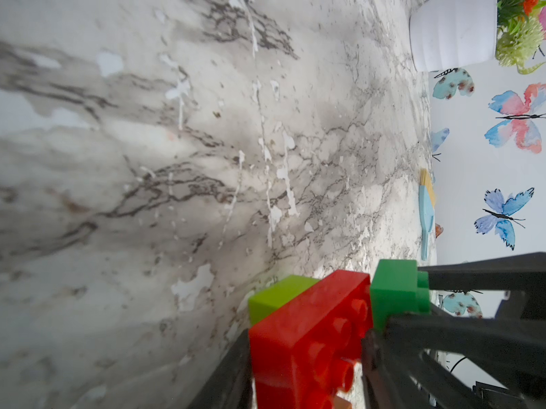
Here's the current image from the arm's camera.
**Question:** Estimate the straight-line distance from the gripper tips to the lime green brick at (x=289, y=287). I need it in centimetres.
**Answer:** 2

